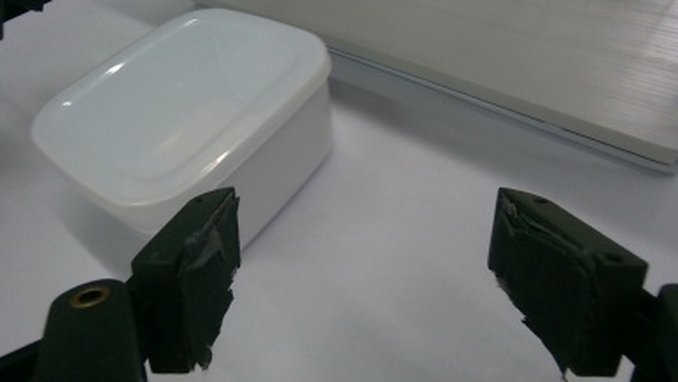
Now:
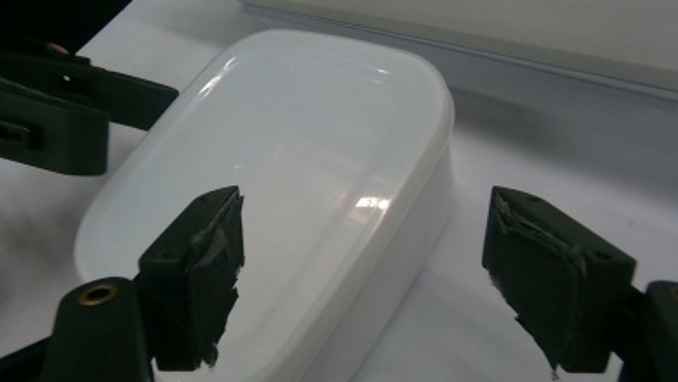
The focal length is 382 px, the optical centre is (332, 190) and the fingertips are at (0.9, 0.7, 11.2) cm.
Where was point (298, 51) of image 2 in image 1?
[234, 23]
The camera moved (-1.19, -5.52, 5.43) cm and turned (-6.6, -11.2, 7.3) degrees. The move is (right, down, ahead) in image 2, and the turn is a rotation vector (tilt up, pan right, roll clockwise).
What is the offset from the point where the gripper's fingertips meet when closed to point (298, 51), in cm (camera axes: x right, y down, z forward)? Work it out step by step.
Match in image 1: (234, 23)
Lens distortion: small
Without the rotation = (234, 23) rotated by (6.6, 11.2, -7.3) degrees = (284, -15)
Parallax in y = -15 - 51 = -66 px
Pixels from centre = -15 - 190 = -205 px
Depth = (focal length * move down - pixels from centre * move ahead) / parallax = (382 * (-5.52) - (-205) * 5.43) / (-66) = (-2108.64 - (-1113.15)) / (-66) = -995.49 / (-66) = 15.1 cm
Right of the camera = (x - centre x) * depth / focal length = (298 - 332) * 15.1 / 382 = -1.3 cm
Down from the camera = (y - centre y) * depth / focal length = (51 - 190) * 15.1 / 382 = -5.5 cm
From the fingertips = (right, down, depth) - fingertips = (-1.3, -5.5, 15.1) - (0.9, 0.7, 11.2) = (-2.2, -6.2, 3.9) cm
Between the fingers? no
